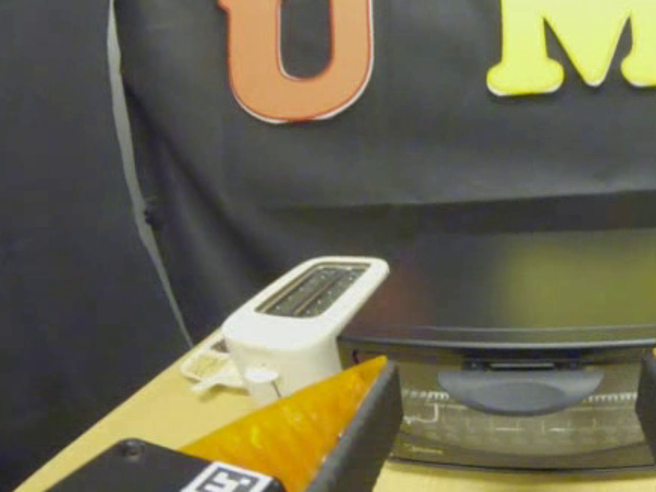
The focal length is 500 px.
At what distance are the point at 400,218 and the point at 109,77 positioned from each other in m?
0.671

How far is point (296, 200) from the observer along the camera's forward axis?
830 millimetres

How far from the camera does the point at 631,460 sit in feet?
1.071

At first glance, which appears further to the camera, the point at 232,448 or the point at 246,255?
the point at 246,255

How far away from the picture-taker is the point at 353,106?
75.0 cm

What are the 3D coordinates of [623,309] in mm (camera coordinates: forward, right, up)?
(299, 200, -57)

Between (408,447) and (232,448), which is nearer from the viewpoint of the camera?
(232,448)

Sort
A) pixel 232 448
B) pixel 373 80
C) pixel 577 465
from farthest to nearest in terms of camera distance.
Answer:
1. pixel 373 80
2. pixel 577 465
3. pixel 232 448

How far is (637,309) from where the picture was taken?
29.4 cm

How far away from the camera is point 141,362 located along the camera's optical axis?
997 millimetres

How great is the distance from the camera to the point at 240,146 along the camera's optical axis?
0.859 meters

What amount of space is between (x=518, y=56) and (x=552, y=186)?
22.8 centimetres

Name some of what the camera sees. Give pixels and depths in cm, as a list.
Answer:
- curved handle (521,391): 28.9 cm
- black boxy toaster oven (564,335): 29.3 cm
- white two-slot pop-up toaster (302,320): 46.6 cm

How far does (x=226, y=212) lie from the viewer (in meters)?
0.909

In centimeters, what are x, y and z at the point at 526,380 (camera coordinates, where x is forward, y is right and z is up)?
(29.3, 12.0, -10.3)

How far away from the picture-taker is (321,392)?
138mm

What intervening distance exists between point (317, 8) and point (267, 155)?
0.956 feet

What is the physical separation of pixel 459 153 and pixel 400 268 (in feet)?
1.037
